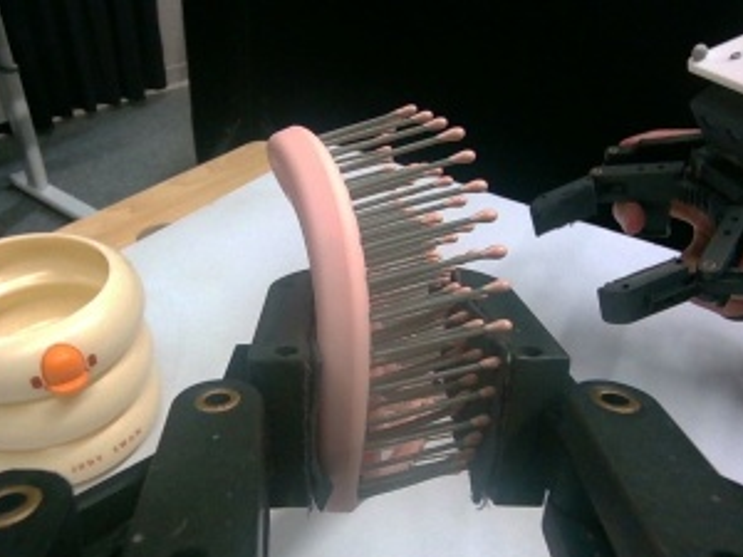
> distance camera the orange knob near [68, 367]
222 millimeters
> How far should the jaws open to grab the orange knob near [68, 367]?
20 millimeters
